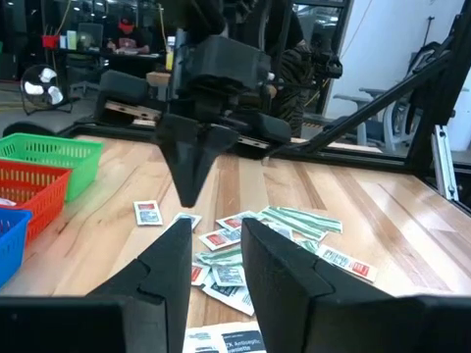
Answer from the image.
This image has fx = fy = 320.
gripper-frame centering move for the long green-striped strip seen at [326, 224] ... 17.7 cm to the right, 15.1 cm down
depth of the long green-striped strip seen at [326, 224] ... 43.6 cm
